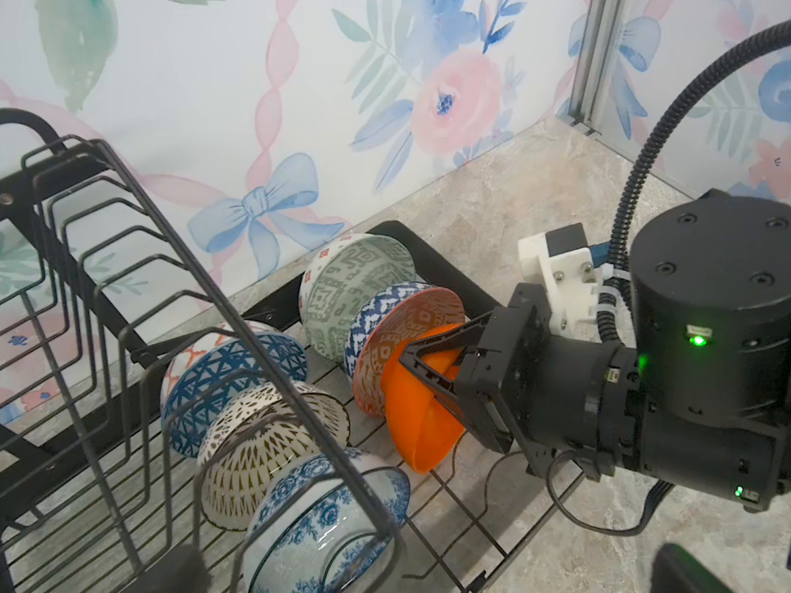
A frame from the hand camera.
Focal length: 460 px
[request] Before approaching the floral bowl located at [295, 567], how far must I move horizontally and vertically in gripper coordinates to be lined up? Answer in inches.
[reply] Left by 3.6 inches and down by 8.3 inches
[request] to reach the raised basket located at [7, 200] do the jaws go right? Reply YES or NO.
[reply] NO
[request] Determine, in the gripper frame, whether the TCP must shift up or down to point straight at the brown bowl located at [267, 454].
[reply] Down
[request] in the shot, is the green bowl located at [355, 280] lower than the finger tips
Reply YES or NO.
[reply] NO
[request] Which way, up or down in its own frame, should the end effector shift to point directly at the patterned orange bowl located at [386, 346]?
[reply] Down
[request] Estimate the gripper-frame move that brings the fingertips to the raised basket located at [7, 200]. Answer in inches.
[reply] Left by 8.6 inches, up by 1.1 inches and forward by 7.0 inches
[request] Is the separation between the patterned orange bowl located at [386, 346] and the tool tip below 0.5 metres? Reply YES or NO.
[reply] YES
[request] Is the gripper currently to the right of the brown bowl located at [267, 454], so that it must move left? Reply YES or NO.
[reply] YES
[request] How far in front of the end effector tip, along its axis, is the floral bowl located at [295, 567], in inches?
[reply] 6.0 inches
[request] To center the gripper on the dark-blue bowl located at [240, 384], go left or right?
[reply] Left
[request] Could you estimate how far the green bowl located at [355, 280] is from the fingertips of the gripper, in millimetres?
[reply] 301 millimetres
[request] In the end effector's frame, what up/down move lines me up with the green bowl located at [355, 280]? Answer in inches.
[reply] Down by 2.5 inches
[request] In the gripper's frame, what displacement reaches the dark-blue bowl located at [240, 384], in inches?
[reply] Left by 5.3 inches, down by 4.2 inches and forward by 8.4 inches
